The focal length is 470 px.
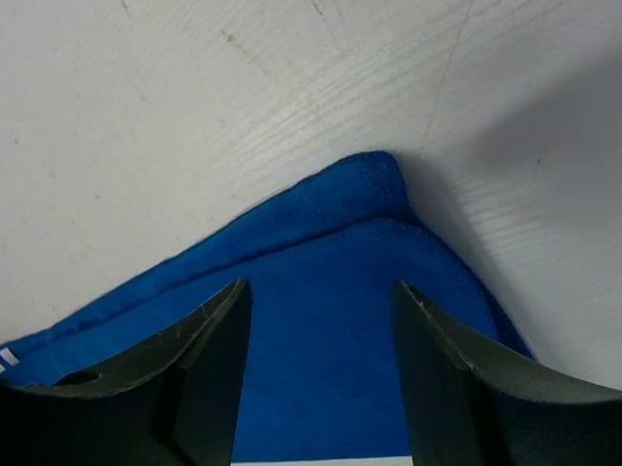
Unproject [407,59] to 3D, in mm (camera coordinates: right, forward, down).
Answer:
(34, 162, -60)

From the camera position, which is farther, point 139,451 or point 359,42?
point 359,42

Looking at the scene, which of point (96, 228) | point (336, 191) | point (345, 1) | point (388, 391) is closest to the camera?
point (345, 1)

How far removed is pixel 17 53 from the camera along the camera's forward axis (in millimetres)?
268

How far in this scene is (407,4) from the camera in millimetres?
154

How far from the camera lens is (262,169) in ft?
0.71

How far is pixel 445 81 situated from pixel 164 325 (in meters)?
0.25

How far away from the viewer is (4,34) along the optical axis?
0.27 m

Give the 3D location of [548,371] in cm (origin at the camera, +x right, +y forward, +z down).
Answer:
(4.1, 7.9, 2.4)

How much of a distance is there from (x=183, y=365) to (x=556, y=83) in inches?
5.31

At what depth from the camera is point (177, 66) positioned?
21.5 cm

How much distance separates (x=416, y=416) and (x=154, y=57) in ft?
0.63

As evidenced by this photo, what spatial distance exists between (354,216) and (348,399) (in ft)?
0.39

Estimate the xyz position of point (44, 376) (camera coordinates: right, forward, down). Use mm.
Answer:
(-275, 489, 149)

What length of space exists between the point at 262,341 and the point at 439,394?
19.6 centimetres

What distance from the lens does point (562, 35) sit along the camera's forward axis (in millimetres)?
136

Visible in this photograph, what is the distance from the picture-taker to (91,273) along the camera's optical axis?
0.34m

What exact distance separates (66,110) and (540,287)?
0.859 ft

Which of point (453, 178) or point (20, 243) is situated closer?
point (453, 178)

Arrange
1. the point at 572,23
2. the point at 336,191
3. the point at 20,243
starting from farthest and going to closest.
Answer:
the point at 20,243, the point at 336,191, the point at 572,23

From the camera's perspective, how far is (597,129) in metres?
0.14

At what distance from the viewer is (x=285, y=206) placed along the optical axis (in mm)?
216
